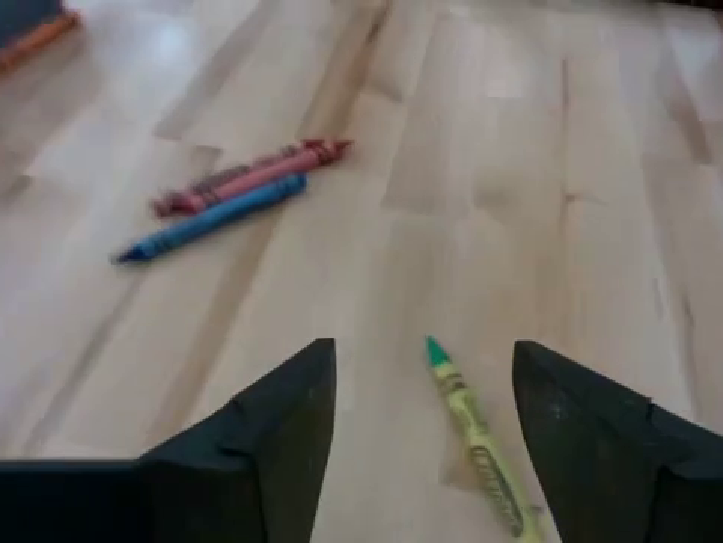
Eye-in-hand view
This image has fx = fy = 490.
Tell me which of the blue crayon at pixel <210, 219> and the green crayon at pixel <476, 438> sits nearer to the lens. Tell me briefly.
Going with the green crayon.
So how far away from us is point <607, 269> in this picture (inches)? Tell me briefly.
Its depth is about 8 inches.
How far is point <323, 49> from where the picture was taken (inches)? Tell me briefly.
About 13 inches.
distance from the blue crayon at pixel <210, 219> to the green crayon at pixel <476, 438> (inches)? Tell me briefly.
That's roughly 6 inches.
